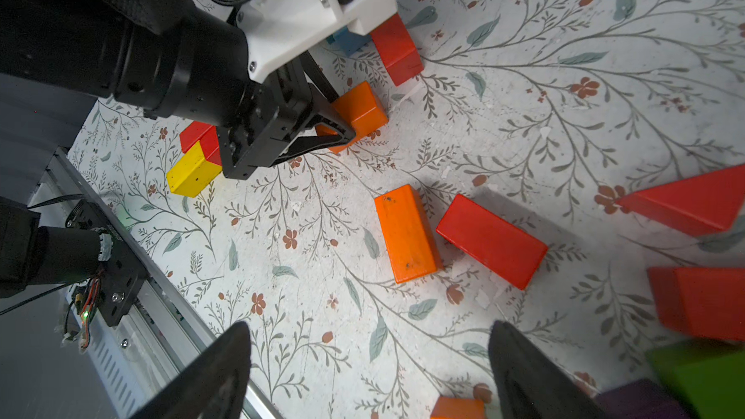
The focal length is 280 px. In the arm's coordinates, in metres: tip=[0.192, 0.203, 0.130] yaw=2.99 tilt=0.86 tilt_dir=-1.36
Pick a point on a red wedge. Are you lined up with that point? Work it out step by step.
Red wedge: pixel (694, 200)
Going straight down, the gripper lands at: (439, 308)
Offset right in the image: about 0.137 m
Offset up in the image: about 0.054 m
Image right, in the arm's axes = (cos(yaw), sin(yaw)) = (cos(2.99), sin(2.99)) = (-0.989, 0.151)
Image up, in the arm's axes = (-sin(yaw), cos(yaw)) = (-0.151, -0.989)
Move = offset right * image right + offset up * image up = 0.137 * (-0.989, 0.151) + 0.054 * (-0.151, -0.989) = (-0.144, -0.033) m
New position = tip + move = (0.192, 0.203) + (-0.144, -0.033) = (0.048, 0.170) m
Length of the move = sqrt((-0.144)^2 + (-0.033)^2) = 0.148 m
Lined up (within 0.02 m)? 0.148 >= 0.02, so no
